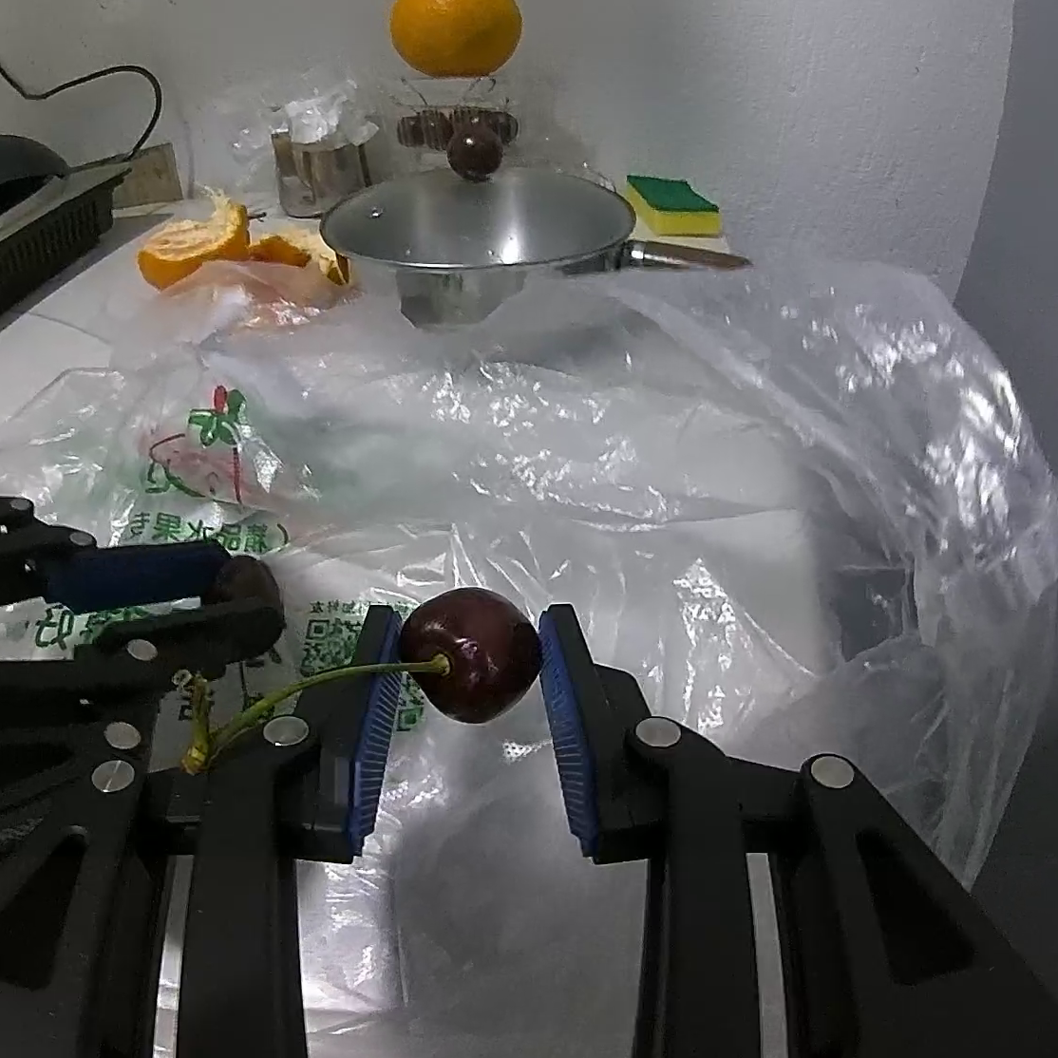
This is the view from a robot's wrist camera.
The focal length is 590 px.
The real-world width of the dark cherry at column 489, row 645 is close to 1.0 inches.
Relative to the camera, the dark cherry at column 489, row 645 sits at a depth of 4.2 inches.
